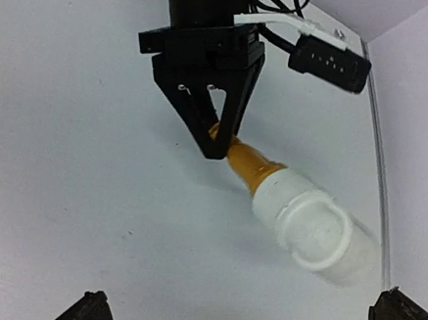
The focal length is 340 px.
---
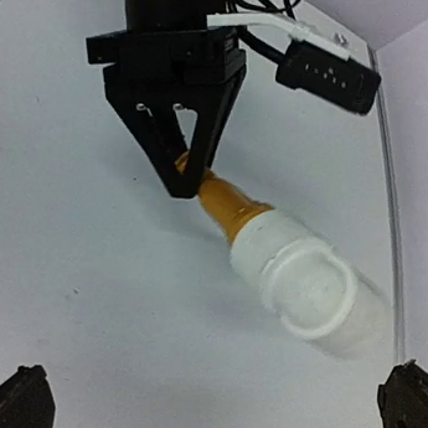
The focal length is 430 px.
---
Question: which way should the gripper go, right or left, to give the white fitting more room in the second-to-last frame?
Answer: left

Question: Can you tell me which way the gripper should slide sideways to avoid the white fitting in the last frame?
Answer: left

